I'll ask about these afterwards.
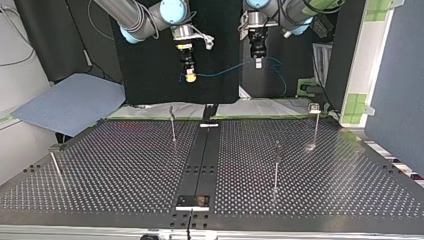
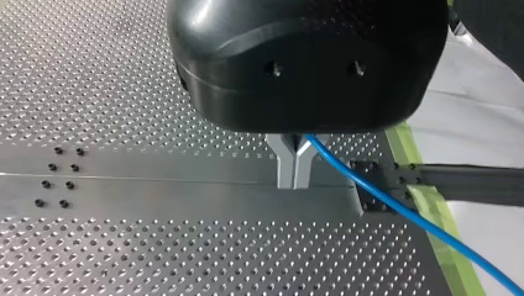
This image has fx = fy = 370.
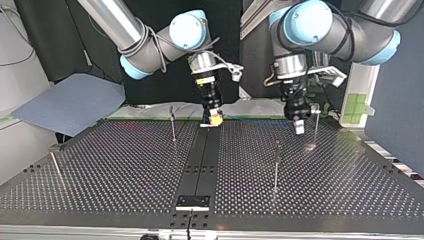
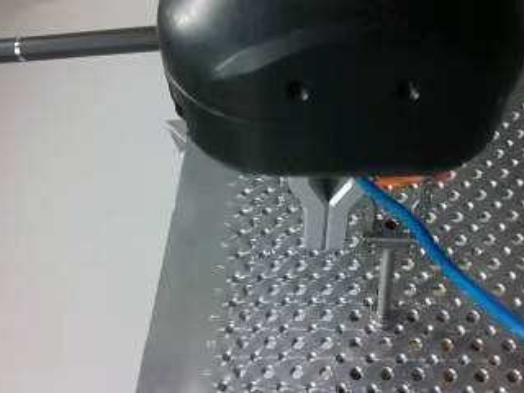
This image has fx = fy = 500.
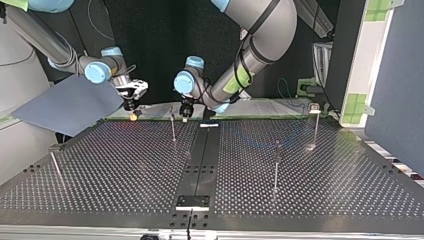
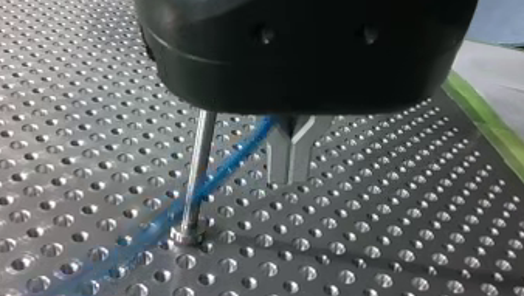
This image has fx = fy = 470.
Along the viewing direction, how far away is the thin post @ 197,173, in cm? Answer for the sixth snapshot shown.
21.6
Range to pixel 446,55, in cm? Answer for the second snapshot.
90.5
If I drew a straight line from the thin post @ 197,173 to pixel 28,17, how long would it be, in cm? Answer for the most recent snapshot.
32.4
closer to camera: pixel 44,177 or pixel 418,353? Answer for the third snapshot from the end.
pixel 418,353
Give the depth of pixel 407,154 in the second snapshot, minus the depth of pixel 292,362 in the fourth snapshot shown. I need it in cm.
31.5
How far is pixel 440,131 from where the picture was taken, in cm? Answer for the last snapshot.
41.8
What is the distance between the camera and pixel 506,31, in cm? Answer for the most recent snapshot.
81.9
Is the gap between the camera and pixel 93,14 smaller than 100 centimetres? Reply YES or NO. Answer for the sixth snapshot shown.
YES
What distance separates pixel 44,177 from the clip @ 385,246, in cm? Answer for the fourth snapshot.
49.1
